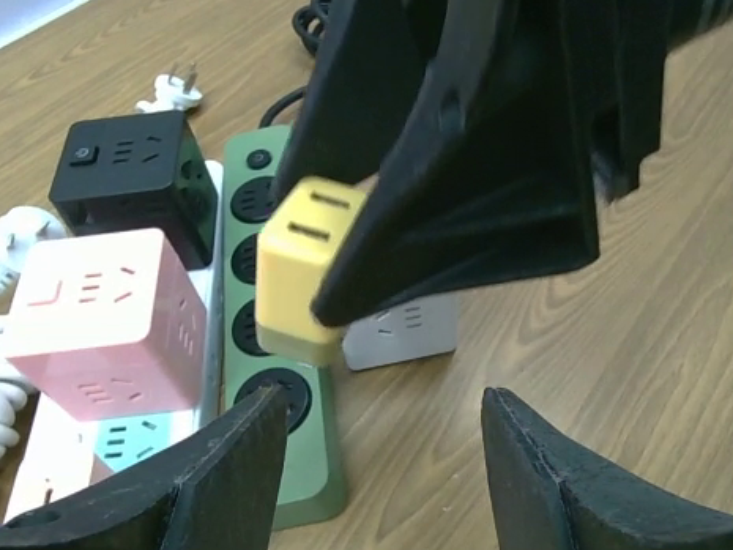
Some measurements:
Question: If a rail moved the gripper sideways until it reached the short power strip seen at x=73, y=454, would it carry the gripper right or left in the camera image?
[A] right
[B] left
Answer: [B] left

Question: Which should a helper touch first if told to work through the objects from right to left in this photo, the short power strip seen at x=73, y=454 or the green power strip seen at x=314, y=494?
[A] the green power strip
[B] the short power strip
Answer: [A] the green power strip

